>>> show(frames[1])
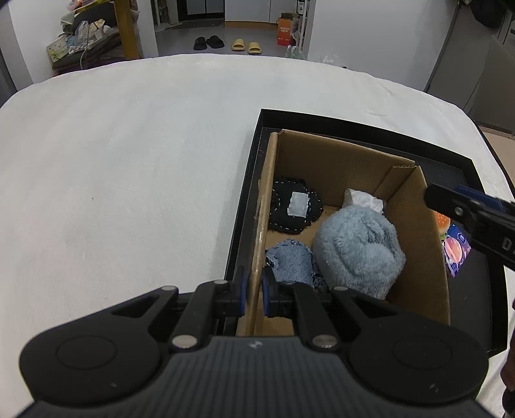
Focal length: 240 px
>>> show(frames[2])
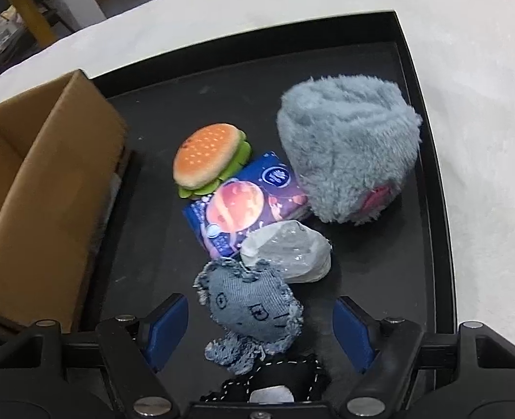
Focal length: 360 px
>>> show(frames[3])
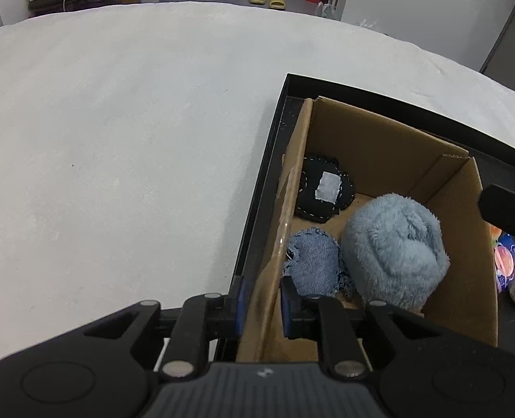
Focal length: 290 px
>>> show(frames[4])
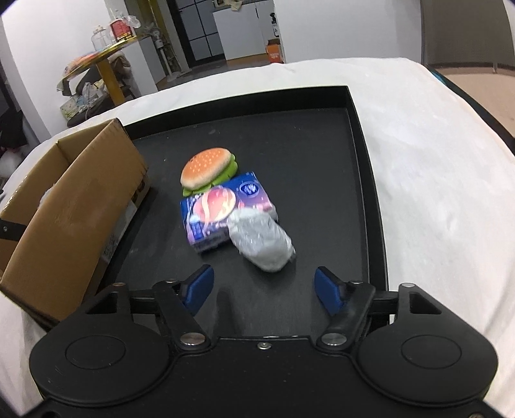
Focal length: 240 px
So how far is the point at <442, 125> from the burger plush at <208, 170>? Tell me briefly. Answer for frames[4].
Around 29.3 cm.

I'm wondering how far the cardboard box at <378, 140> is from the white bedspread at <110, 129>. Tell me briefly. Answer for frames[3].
It comes to 29.8 cm.

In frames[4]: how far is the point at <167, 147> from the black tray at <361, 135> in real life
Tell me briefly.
I'd say 26.8 cm.

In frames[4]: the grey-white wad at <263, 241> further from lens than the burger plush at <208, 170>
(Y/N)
N.

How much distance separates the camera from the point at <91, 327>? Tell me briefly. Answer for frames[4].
That's 5.1 cm.

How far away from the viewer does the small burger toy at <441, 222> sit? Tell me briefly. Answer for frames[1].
The small burger toy at <441, 222> sits about 24.4 cm away.

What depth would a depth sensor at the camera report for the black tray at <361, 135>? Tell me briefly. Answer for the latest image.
Roughly 20.6 cm.

